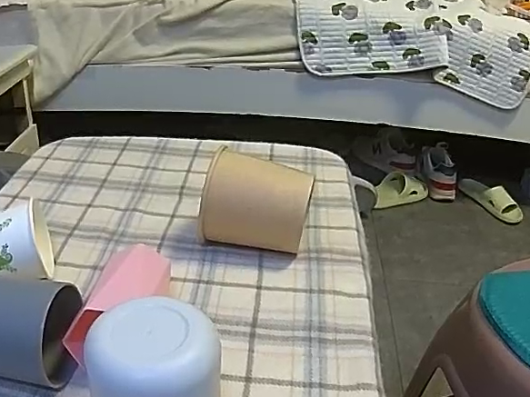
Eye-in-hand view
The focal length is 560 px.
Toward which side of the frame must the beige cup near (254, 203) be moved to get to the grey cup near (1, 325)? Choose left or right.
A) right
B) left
B
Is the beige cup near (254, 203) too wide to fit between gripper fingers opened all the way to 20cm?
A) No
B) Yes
A
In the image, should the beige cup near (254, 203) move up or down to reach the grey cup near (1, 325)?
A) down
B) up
A
